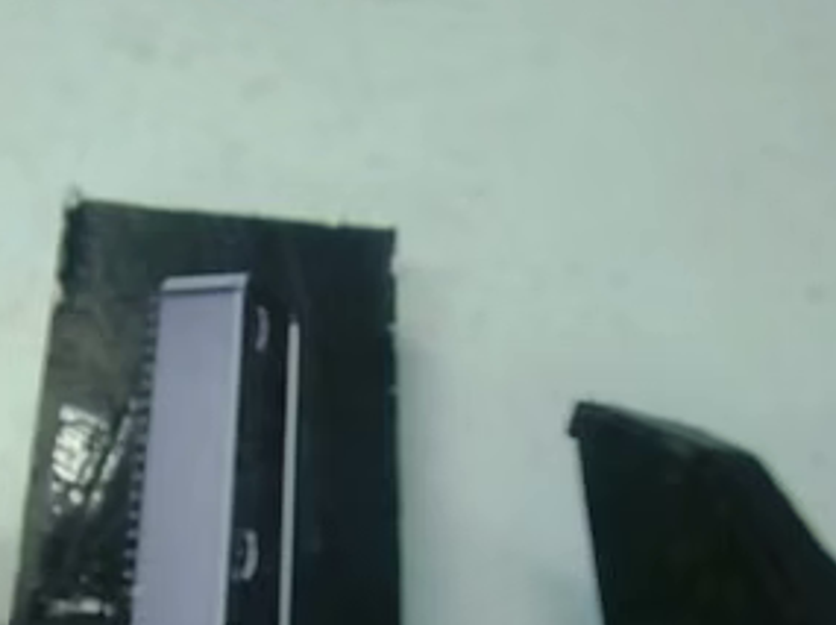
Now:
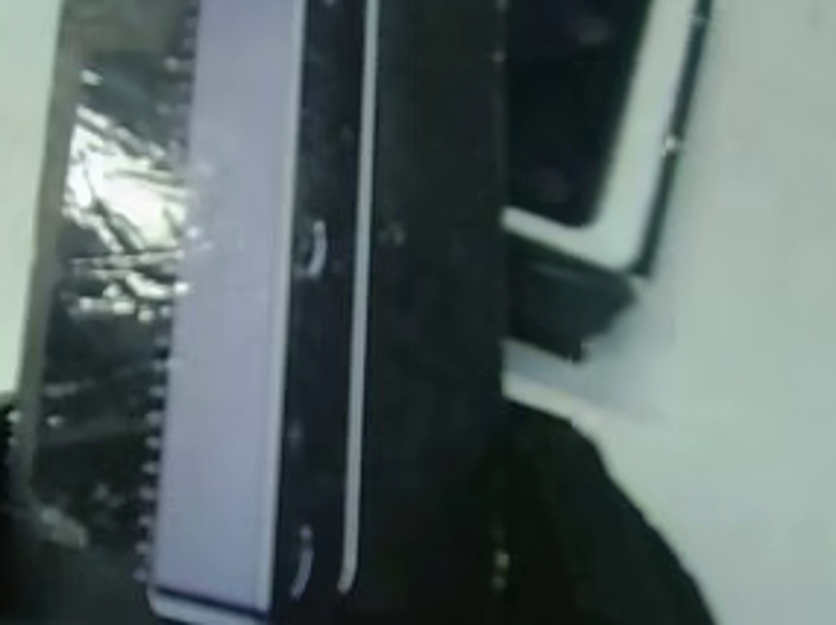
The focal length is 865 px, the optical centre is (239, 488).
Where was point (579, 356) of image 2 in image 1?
out of view
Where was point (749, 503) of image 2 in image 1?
[502, 52]
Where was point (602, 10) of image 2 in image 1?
out of view
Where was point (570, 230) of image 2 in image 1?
out of view
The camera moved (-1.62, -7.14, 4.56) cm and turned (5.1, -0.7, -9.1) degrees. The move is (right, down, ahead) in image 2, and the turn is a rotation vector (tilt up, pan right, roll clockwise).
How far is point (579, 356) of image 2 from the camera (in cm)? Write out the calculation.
Same point in image 1: out of view, so can't triangulate
Depth by eye ≈ 15.6 cm
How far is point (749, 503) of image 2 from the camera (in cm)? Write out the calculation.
Same point in image 1: (502, 52)
Lens distortion: small
Corrected for the turn = (502, 52) rotated by (-5.1, 0.7, 9.1) degrees = (561, 188)
Shift in y = 188 − 503 = -315 px
Pixels from centre = 188 − 488 = -300 px
Depth = (focal length × move down − pixels from centre × move ahead) ÷ shift = (865 × (-7.14) − (-300) × 4.56) ÷ (-315) = (-6176.1 − (-1368)) ÷ (-315) = -4808.1 ÷ (-315) = 15.3 cm
